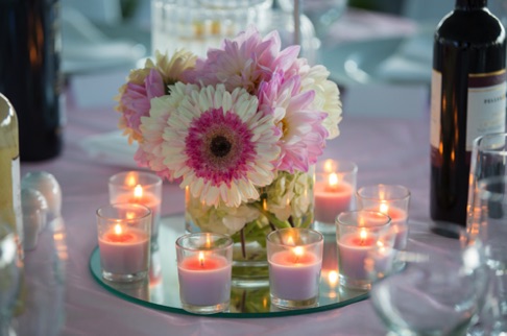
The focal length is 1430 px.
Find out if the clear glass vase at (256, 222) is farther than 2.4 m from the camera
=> No
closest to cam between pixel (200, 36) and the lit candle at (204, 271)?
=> The lit candle at (204, 271)
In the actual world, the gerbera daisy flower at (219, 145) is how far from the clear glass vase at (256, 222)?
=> 0.12 m
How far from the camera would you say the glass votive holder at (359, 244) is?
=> 1.35 m
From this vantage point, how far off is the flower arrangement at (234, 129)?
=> 1.30 m
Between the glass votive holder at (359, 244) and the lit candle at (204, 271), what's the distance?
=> 0.15 m
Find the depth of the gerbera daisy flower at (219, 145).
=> 1.31 m
